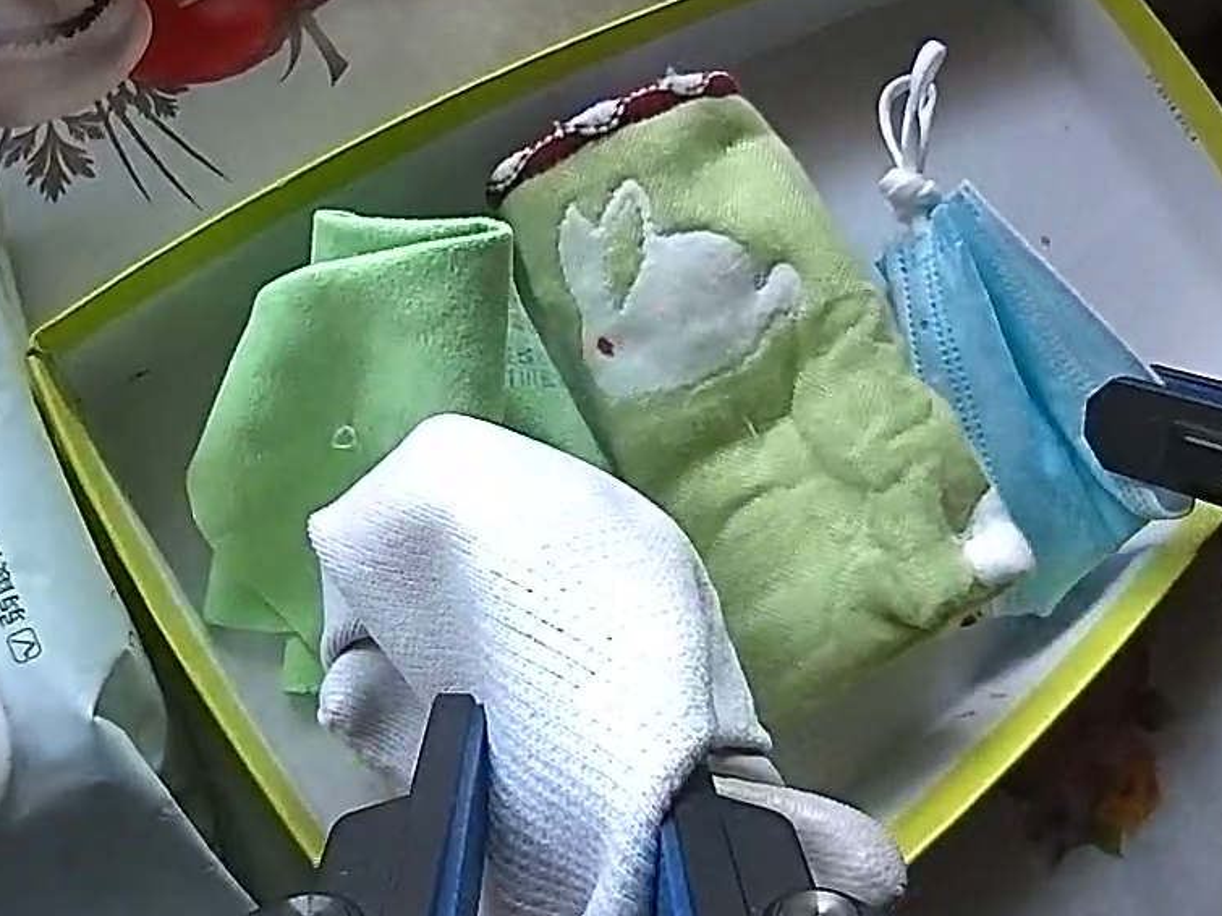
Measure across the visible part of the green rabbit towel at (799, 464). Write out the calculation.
True span: about 10.3 cm
Edges: (596, 129), (910, 647)
Apparent span = sqrt((910 - 596)^2 + (647 - 129)^2) = 606 px
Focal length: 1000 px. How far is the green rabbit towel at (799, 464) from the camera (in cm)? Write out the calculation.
Depth = focal length * true span / apparent span = 1000 * 10.3 / 606 = 17.0 cm
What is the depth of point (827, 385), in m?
0.162
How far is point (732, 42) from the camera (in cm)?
20.5
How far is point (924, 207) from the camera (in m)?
0.188
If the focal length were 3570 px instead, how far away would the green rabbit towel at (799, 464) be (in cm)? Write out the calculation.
Depth = focal length * true span / apparent span = 3570 * 10.3 / 606 = 60.7 cm
